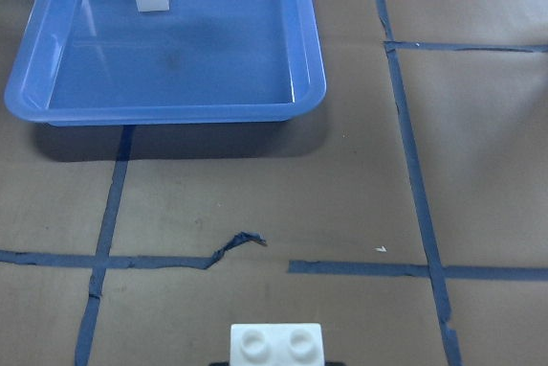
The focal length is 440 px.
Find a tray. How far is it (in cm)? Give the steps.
Pixel: (165, 113)
Endpoints: (13, 63), (322, 63)
Apparent size = 322 - 13 = 309 px
Actual size: about 26.7 cm
Distance = focal length * actual size / apparent size = 440 * 26.7 / 309 = 38.0 cm
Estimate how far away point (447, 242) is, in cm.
32.8
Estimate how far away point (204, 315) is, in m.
0.302
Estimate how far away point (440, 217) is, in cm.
33.9
